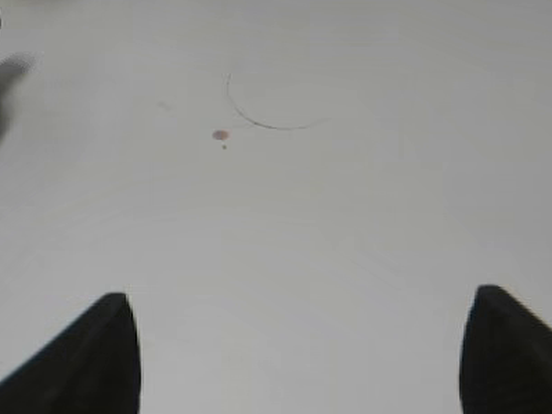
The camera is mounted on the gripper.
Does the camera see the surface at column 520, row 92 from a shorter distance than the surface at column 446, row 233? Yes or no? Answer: no
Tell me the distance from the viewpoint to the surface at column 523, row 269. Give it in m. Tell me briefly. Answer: Maybe 0.374 m.
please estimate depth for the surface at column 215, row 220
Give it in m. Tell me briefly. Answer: The camera is 0.395 m from the surface at column 215, row 220.
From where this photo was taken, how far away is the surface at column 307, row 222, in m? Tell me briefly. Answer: The camera is 0.394 m from the surface at column 307, row 222.
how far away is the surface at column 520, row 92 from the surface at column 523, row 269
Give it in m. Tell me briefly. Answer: Straight line: 0.150 m.
